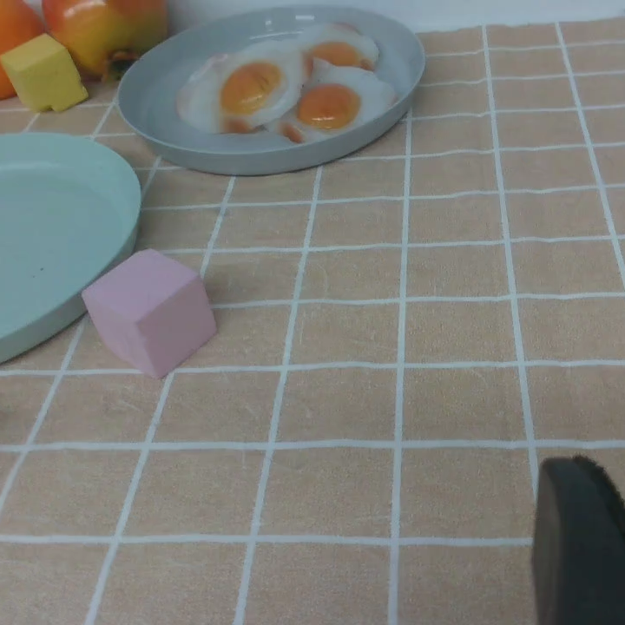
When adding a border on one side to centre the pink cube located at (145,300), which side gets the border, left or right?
left
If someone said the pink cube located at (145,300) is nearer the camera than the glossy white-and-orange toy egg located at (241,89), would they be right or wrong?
right
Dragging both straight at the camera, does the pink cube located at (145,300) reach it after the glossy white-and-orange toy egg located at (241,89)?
no
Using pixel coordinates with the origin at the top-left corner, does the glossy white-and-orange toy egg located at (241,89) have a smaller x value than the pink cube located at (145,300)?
no
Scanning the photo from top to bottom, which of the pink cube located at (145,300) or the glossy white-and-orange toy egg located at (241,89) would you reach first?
the glossy white-and-orange toy egg
